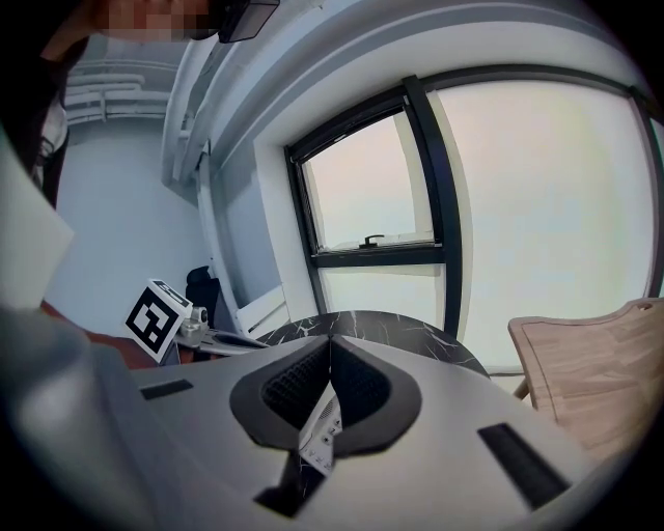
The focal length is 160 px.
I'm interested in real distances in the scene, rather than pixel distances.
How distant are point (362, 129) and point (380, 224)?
1.826 ft

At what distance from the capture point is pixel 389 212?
2.703ft

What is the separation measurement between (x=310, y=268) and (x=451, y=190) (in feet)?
3.26

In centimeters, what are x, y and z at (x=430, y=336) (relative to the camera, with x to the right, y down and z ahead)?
(30.0, 22.6, 41.0)

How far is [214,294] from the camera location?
3.876 feet

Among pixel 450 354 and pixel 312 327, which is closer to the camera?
pixel 450 354

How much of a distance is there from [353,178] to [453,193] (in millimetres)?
568

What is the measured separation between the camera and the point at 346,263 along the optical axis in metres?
1.03

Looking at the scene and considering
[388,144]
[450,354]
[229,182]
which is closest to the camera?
[450,354]

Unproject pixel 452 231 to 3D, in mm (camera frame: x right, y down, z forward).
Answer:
(524, -137, 576)

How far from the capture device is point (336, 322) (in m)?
0.63

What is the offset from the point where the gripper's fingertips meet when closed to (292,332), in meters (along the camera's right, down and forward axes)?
(-0.163, 0.240, 0.514)

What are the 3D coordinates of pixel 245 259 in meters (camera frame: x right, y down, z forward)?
(-0.763, -0.030, 1.274)

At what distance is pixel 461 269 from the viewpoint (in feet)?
1.93

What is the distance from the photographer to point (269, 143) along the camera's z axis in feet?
2.94

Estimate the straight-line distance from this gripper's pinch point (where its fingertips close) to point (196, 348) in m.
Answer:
0.16

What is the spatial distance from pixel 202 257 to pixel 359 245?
5.131ft

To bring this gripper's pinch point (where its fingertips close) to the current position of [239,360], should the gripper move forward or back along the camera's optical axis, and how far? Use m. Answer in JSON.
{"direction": "back", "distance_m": 0.045}

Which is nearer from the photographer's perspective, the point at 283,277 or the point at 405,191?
the point at 405,191

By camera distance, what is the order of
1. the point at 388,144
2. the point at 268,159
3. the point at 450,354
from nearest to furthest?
1. the point at 450,354
2. the point at 388,144
3. the point at 268,159

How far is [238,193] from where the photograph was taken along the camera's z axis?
108.9 centimetres

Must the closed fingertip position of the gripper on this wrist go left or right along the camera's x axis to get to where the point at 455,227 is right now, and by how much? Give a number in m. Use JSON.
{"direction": "right", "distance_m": 0.540}

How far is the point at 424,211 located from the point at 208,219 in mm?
1595

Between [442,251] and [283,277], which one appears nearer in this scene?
[442,251]

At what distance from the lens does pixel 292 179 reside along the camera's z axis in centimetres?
104.7

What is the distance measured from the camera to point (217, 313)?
46.08 inches

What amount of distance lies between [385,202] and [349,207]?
236 mm
